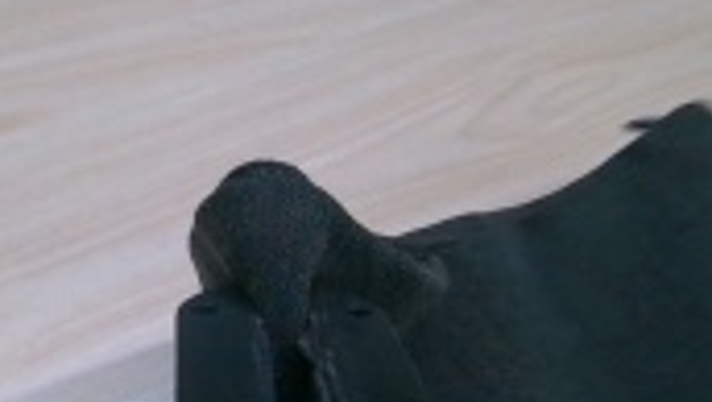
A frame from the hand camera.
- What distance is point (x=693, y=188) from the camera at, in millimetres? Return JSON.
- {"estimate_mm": 267}
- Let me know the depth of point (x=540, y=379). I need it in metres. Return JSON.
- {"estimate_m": 0.213}
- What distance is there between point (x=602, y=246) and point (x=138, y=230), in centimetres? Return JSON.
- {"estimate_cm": 11.9}
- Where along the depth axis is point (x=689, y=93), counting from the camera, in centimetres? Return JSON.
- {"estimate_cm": 30.0}
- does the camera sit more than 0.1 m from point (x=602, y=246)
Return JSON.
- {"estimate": true}
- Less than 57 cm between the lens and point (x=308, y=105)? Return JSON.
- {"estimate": true}
